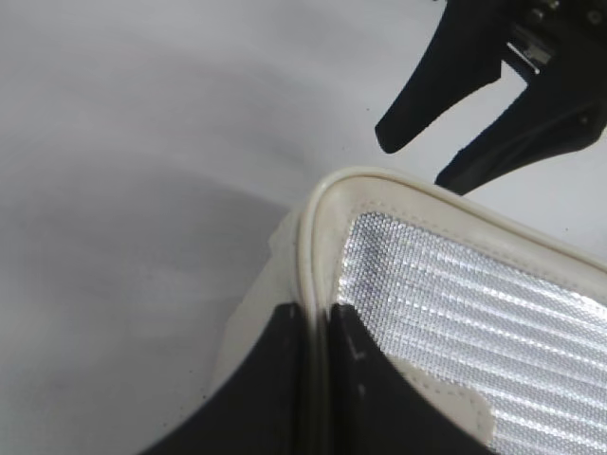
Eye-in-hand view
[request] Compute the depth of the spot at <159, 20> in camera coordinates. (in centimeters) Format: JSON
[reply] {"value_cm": 35.7}
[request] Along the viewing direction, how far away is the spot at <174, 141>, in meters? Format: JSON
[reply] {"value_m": 0.319}
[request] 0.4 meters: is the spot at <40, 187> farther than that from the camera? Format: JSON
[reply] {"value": false}
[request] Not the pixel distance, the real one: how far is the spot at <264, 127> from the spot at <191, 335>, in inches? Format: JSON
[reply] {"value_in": 6.0}
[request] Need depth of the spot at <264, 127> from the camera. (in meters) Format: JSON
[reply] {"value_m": 0.338}
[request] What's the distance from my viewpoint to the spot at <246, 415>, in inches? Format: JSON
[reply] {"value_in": 2.8}
